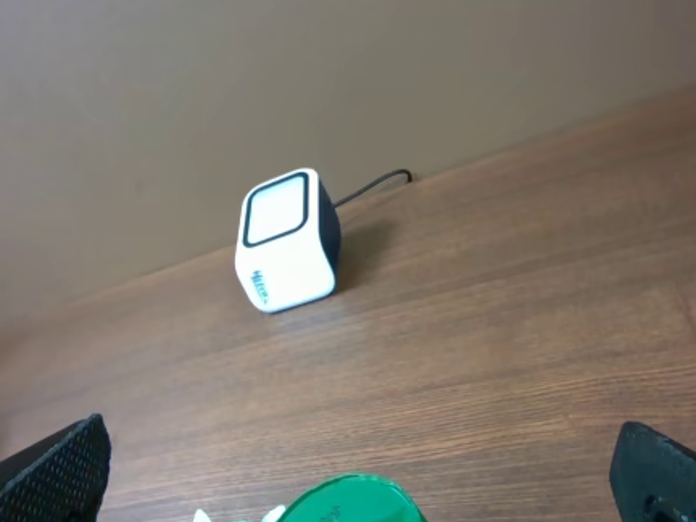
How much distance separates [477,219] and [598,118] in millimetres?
194

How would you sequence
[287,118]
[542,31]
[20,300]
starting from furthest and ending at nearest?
[20,300] > [287,118] > [542,31]

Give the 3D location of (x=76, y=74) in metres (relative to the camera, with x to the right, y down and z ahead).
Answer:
(-0.318, -0.219, 0.615)

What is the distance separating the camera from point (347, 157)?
62.0 centimetres

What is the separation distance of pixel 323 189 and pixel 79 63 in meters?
0.339

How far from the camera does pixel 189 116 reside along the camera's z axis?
623 millimetres

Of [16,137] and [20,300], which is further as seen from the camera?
[20,300]

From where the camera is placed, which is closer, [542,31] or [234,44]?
[542,31]

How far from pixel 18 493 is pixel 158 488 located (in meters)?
0.339

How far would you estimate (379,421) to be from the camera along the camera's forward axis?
33.3cm

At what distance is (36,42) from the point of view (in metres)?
0.600

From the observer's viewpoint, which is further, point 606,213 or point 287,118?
point 287,118

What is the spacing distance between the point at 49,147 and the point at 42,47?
0.128 meters

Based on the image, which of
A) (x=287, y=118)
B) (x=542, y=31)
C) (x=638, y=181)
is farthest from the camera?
(x=287, y=118)

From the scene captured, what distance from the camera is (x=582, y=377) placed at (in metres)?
0.290

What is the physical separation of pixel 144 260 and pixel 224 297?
0.775ft

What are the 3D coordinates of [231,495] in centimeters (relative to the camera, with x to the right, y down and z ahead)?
(-7.5, 15.0, 33.8)

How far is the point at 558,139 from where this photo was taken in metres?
0.542

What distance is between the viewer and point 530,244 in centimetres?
41.4

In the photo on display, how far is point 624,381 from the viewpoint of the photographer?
0.277 m

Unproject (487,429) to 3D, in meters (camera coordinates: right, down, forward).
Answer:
(0.079, 0.095, 0.292)

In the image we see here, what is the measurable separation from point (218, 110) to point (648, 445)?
0.602 m

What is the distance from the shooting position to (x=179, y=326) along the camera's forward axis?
574 mm
